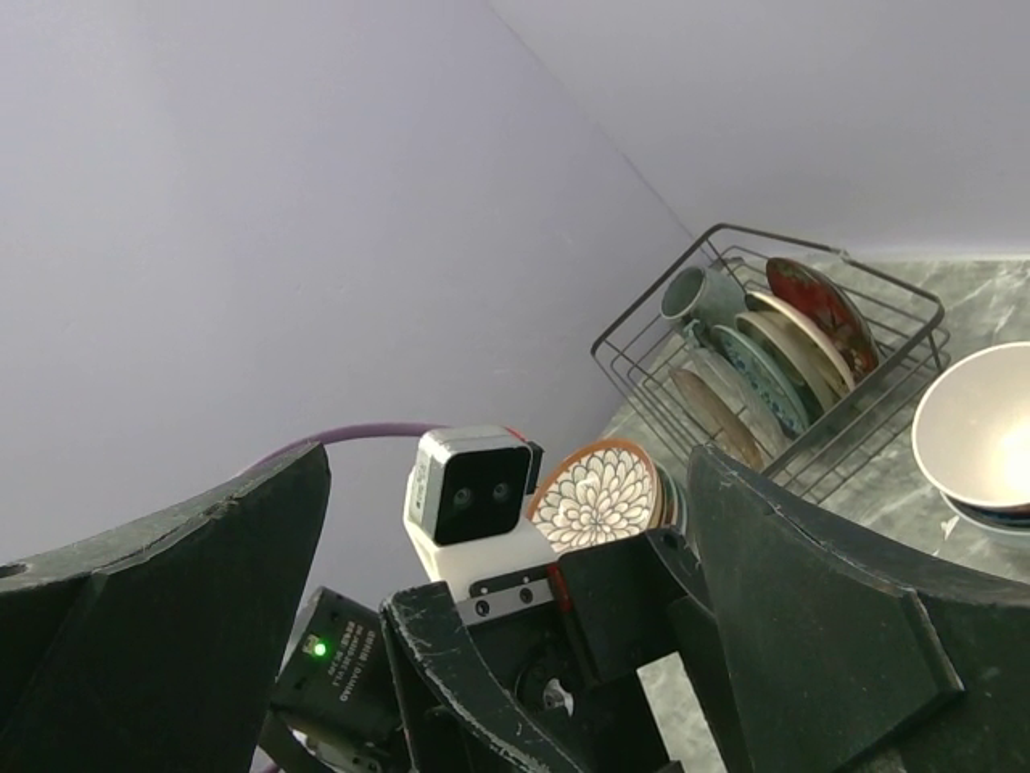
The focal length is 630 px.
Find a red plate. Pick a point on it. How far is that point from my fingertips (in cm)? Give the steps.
Where the fingertips would meet: pixel (504, 462), depth ≈ 14.9 cm
Red plate: pixel (795, 282), depth ≈ 62.6 cm
Ahead = object depth - fingertip depth = 62.6 - 14.9 = 47.7 cm
Right of the fingertips ≈ 27.2 cm
Down from the fingertips ≈ -11.9 cm
Straight-line distance = sqrt(ahead^2 + right^2 + down^2) = sqrt(47.7^2 + 27.2^2 + (-11.9)^2) = 56.2 cm
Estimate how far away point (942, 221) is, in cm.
65.3
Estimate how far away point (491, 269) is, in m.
0.890
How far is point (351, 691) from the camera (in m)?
0.258
